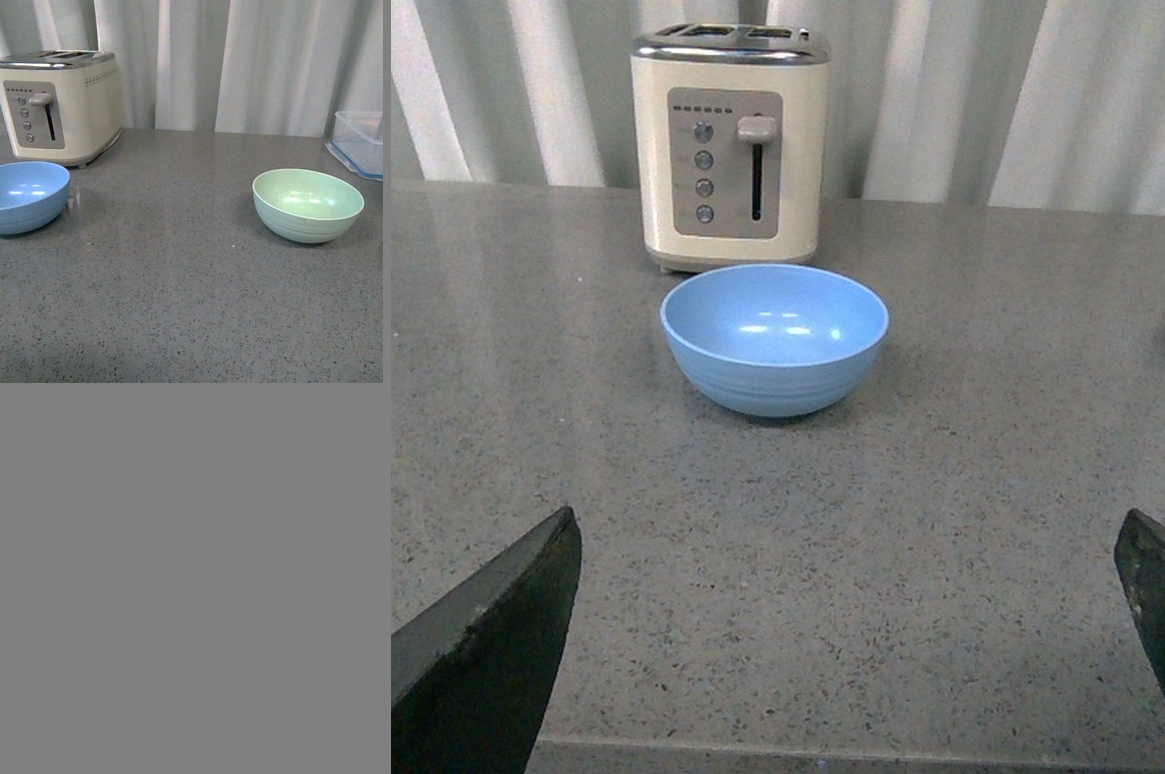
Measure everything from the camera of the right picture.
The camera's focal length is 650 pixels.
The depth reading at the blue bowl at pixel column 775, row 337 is 44.4 centimeters.
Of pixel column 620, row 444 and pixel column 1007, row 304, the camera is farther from pixel column 1007, row 304.
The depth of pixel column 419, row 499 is 31.4 centimeters.
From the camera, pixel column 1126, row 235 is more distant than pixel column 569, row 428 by 34.9 centimeters.
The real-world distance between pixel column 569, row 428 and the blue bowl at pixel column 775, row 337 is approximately 15.1 centimeters.
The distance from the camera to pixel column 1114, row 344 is 48.2 centimeters.
